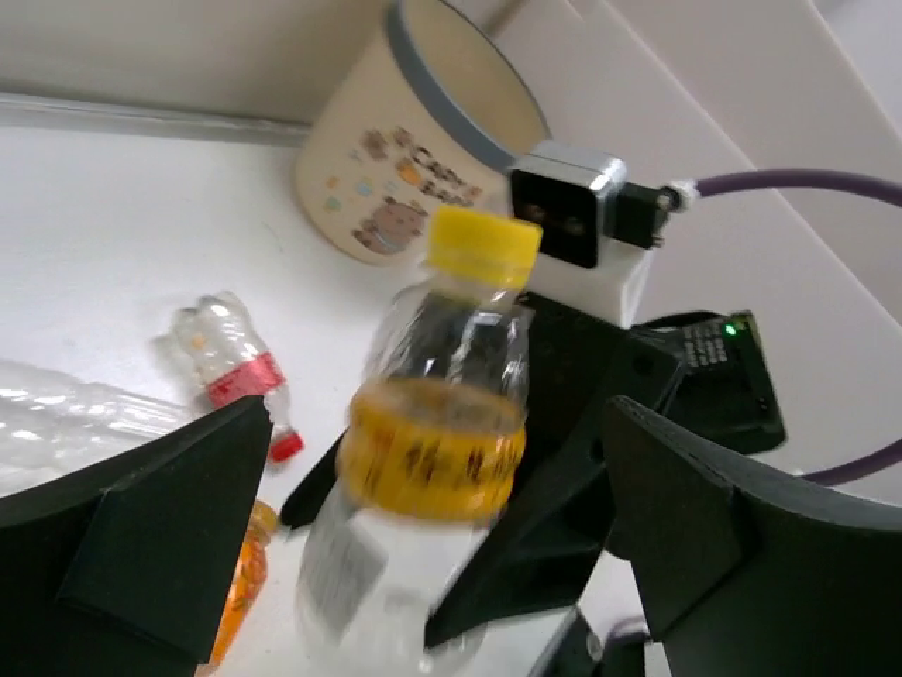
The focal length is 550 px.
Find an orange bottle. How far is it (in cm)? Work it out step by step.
Position in the image: (248, 578)
Edges: (230, 645), (269, 507)
Apparent size = √((269 − 230)² + (645 − 507)²) = 143 px
Physical size ≈ 10.0 cm
Distance from the camera = focal length × physical size ÷ apparent size = 550 × 10.0 ÷ 143 = 38.5 cm
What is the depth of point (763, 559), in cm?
7.1
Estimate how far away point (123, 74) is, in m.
0.557
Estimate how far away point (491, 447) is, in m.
0.154
